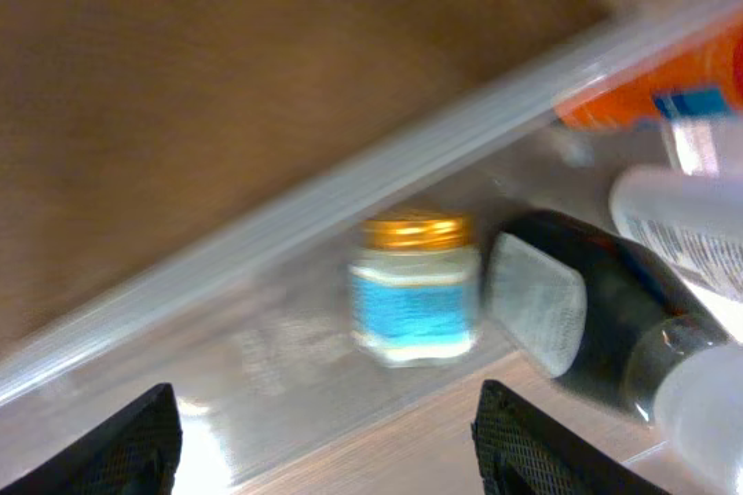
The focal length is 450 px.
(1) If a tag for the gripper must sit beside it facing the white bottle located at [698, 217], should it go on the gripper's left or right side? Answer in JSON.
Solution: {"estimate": "right"}
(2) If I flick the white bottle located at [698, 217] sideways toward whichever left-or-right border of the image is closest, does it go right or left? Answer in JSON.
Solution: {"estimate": "right"}
